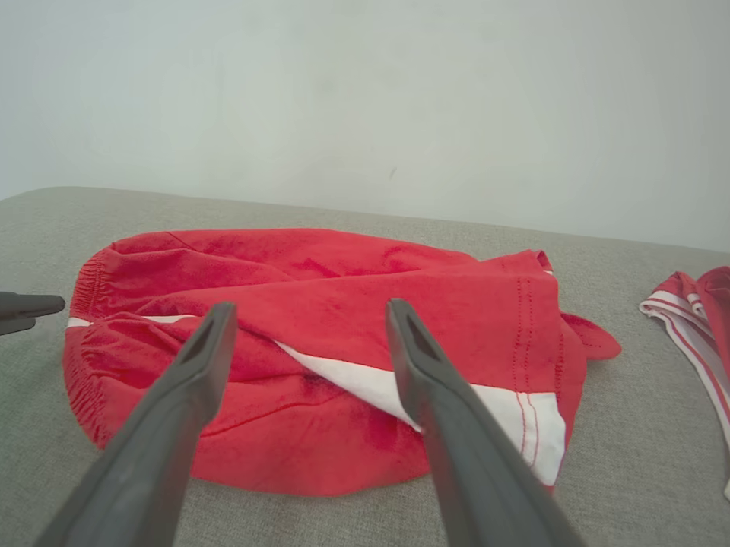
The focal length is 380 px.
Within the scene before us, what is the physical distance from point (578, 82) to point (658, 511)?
0.469 m

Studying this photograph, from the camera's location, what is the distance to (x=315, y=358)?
0.609 ft

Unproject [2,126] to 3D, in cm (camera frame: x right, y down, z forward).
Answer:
(-73.0, -30.3, 67.3)

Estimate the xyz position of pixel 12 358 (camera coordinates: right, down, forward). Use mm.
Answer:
(-247, 59, 225)

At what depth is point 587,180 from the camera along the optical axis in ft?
1.720

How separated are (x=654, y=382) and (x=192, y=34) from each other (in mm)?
667

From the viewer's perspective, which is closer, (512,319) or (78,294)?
(512,319)

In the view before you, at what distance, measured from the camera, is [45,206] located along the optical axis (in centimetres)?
45.8

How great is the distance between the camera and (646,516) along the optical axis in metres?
0.168

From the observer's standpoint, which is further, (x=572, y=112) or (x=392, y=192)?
(x=392, y=192)

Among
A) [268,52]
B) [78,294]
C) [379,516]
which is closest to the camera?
[379,516]

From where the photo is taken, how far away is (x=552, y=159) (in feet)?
1.708

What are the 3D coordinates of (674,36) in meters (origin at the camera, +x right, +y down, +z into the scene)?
(0.336, -0.259, 0.437)

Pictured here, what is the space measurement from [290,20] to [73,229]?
1.261ft

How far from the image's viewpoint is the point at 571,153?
51.3 cm

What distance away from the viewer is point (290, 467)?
16.6 cm

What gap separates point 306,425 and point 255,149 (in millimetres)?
528

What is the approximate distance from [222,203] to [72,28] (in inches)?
16.98

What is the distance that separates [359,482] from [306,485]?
2.5 centimetres

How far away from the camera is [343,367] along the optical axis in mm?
185

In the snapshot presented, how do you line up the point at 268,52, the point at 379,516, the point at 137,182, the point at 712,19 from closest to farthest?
the point at 379,516, the point at 712,19, the point at 268,52, the point at 137,182

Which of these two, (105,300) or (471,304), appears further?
(105,300)

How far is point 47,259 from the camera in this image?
1.075ft
